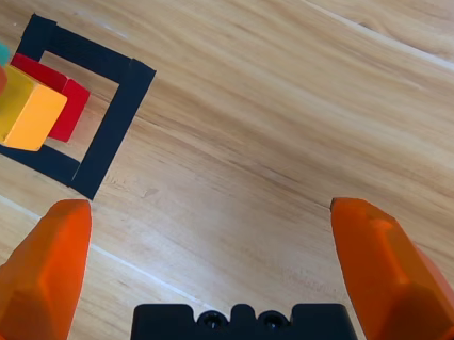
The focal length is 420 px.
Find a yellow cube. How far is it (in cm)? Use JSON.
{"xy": [18, 119], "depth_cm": 22.4}
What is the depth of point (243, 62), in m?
0.289
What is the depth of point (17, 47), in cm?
30.5
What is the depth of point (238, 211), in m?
0.288
